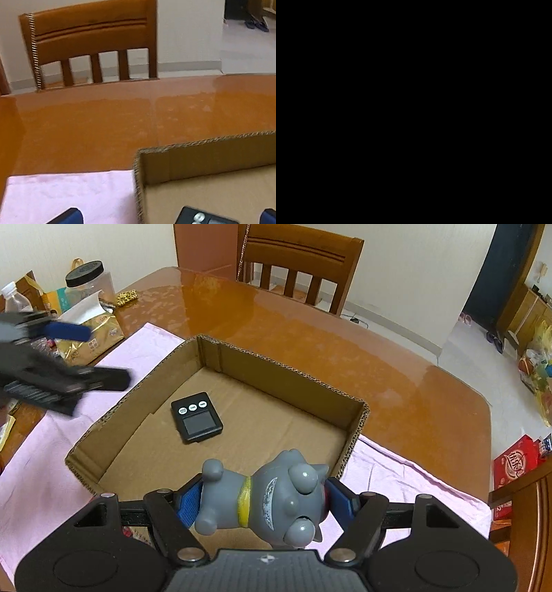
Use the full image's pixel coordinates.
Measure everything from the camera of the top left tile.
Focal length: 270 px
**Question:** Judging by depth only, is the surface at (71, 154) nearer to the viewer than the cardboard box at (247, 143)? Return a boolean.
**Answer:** False

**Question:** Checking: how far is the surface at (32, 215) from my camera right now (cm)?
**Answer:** Approximately 32.1 cm.

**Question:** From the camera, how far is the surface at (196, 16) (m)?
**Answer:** Approximately 1.937 m.

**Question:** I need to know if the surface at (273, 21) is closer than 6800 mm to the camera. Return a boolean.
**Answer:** True

